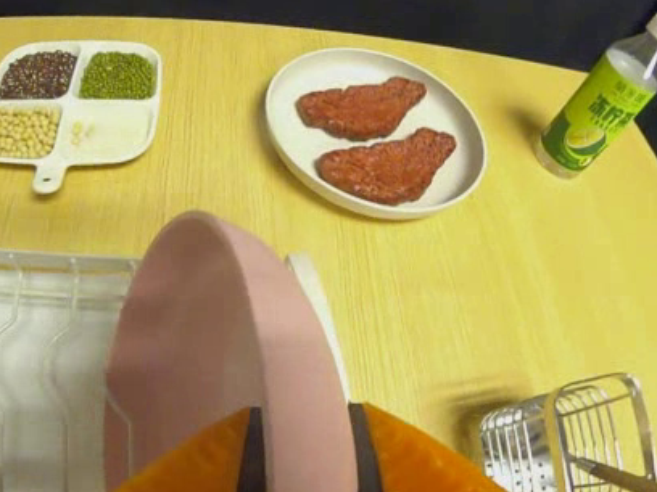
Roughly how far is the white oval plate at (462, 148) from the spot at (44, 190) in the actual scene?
0.357 meters.
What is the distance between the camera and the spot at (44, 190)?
0.344 meters.
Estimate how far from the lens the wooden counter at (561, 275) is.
0.436 meters.
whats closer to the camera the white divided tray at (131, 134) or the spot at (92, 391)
The spot at (92, 391).
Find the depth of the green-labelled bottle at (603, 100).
0.413 meters.
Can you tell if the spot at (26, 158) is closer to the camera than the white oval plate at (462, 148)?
Yes.
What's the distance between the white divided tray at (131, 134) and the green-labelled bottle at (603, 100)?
0.408 meters.
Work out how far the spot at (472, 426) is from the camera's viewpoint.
0.343 meters.
